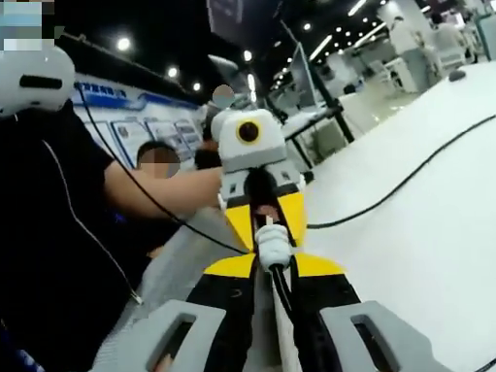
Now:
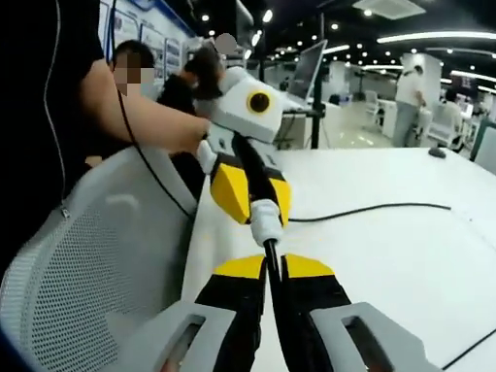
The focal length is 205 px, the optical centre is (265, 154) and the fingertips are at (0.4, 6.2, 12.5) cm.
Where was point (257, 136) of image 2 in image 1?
[270, 160]
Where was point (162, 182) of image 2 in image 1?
[227, 245]
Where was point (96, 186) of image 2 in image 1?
[165, 272]
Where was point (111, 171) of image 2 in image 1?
[172, 255]
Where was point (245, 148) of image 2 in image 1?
[258, 179]
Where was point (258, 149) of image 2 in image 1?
[274, 171]
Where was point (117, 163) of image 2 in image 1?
[177, 247]
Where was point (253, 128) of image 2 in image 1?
[262, 155]
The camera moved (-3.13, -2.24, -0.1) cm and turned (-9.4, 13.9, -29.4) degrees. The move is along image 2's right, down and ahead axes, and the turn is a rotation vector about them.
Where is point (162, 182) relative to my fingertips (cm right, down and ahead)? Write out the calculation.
Match in image 1: (227, 245)
Lens distortion: too large to triangulate
Estimated depth ≈ 32.1 cm
Right of the camera ≈ -17.9 cm
Down from the camera ≈ 4.8 cm
Offset = (right, down, depth) - fingertips = (-17.9, 4.8, 32.1) - (0.4, 6.2, 12.5) = (-18.3, -1.4, 19.6) cm
Between the fingers? no
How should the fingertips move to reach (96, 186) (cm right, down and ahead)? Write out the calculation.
Match in image 1: (165, 272)
Lens distortion: too large to triangulate
Estimated depth ≈ 18.7 cm
Right of the camera ≈ -21.0 cm
Down from the camera ≈ 3.9 cm
Offset = (right, down, depth) - fingertips = (-21.0, 3.9, 18.7) - (0.4, 6.2, 12.5) = (-21.4, -2.3, 6.2) cm
Between the fingers? no
